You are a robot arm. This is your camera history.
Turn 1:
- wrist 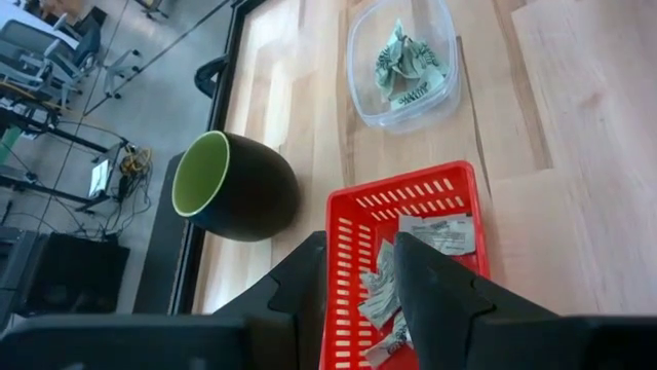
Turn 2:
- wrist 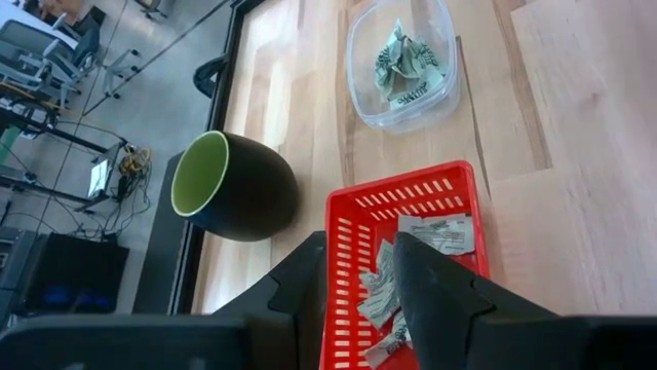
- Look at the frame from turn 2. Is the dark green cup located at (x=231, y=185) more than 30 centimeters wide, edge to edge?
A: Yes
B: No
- B
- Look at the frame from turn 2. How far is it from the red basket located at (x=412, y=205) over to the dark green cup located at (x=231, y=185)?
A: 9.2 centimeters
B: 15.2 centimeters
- B
